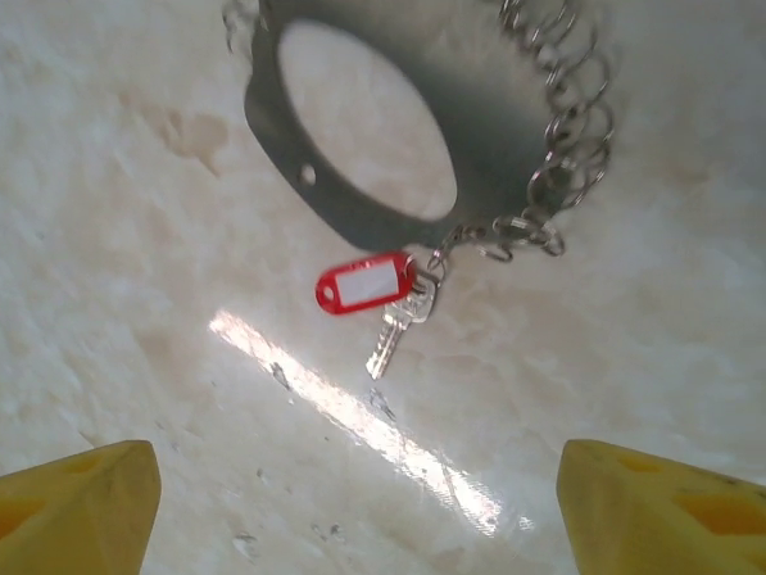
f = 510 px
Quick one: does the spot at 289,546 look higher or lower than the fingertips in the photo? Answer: Lower
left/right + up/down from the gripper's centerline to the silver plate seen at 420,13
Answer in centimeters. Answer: Right: 3cm, up: 8cm
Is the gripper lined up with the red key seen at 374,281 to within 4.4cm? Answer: Yes
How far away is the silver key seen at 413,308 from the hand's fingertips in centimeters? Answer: 13cm
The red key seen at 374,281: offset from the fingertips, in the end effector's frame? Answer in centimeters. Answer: Right: 1cm, down: 3cm, forward: 14cm
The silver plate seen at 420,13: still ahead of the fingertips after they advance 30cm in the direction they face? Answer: No
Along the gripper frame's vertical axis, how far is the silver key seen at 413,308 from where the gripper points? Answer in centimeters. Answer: Down: 4cm
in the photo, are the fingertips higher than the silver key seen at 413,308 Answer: No
